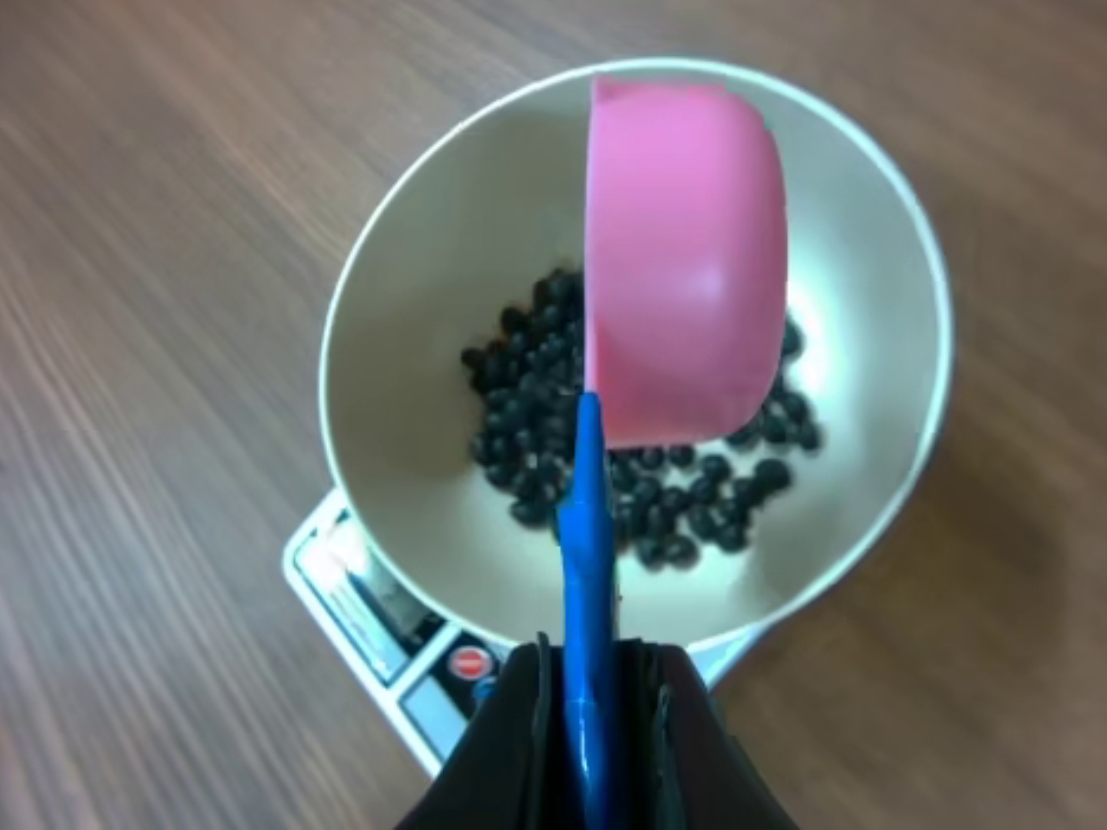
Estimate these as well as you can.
Operator: 0.7 inches wide hole, the pink scoop pass or not
(Y/N)
Robot: N.
